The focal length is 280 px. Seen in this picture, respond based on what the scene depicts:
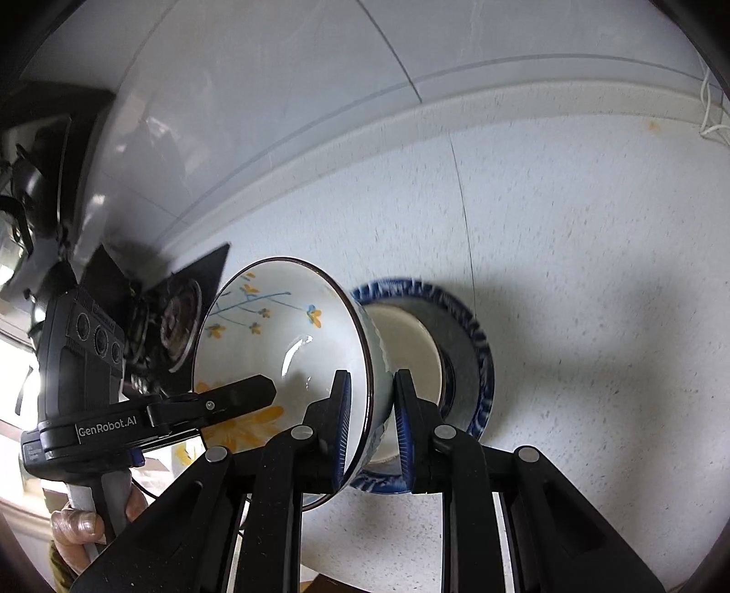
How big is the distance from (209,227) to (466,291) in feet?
2.246

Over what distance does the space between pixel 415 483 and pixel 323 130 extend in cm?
51.2

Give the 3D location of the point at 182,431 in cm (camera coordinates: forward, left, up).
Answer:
(16.3, 13.9, -9.4)

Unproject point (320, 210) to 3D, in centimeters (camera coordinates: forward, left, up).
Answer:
(43.3, 7.4, 15.6)

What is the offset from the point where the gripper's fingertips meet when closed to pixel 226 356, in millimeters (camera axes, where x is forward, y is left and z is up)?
(72, 113, -3)

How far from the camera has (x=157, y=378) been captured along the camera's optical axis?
564 mm

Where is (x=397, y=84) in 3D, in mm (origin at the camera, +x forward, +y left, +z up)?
(323, -47, 337)

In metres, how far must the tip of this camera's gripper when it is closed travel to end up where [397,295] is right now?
0.118

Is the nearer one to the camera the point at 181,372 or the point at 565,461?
the point at 565,461

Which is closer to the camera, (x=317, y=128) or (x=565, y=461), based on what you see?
(x=565, y=461)

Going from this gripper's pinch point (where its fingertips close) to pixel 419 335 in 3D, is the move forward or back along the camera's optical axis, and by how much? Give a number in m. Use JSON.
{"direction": "forward", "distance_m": 0.049}

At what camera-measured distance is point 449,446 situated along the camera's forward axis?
0.258ft

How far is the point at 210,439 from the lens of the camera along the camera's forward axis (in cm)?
16.9

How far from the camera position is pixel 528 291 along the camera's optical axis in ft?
0.764

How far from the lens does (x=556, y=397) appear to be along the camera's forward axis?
19.0 centimetres

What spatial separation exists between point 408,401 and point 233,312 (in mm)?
150

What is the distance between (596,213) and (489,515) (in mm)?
310

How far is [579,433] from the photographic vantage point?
16.7 centimetres

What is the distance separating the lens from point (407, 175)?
36.3 cm

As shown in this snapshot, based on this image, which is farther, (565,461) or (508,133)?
(508,133)

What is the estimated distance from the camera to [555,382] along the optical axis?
0.637 ft

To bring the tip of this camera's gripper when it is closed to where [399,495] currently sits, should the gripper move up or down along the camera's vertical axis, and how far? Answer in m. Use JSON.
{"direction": "down", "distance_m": 0.144}

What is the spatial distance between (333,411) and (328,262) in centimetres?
30.0

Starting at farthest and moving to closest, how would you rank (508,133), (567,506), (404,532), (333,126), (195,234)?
(195,234)
(333,126)
(508,133)
(404,532)
(567,506)

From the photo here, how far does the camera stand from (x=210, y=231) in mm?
659

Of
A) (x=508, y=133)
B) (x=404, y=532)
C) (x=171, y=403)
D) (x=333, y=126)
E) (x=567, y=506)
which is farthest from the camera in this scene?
(x=333, y=126)

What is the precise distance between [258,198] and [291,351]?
465 millimetres
